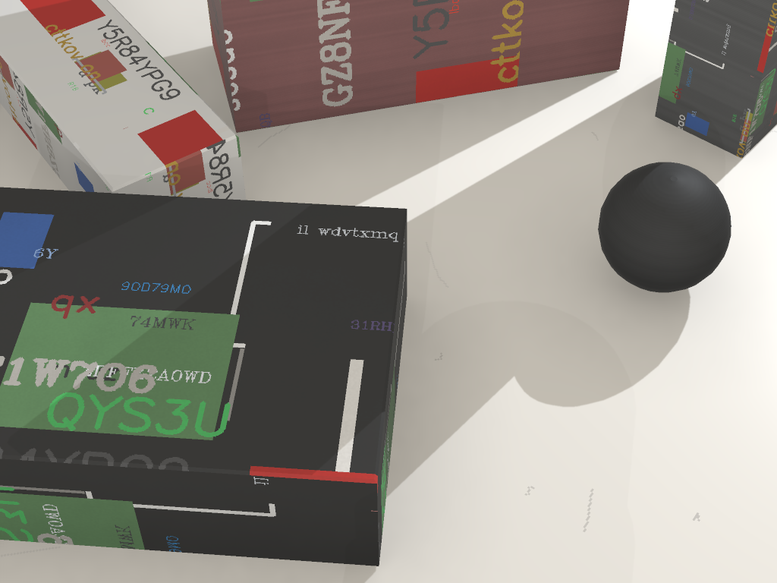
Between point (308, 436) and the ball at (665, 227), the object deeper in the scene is the ball at (665, 227).
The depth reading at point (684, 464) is 0.40 m.
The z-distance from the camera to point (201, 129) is 0.45 m.
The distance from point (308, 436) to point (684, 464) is 0.12 m.
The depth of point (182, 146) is 0.44 m.
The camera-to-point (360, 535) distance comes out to 0.36 m.
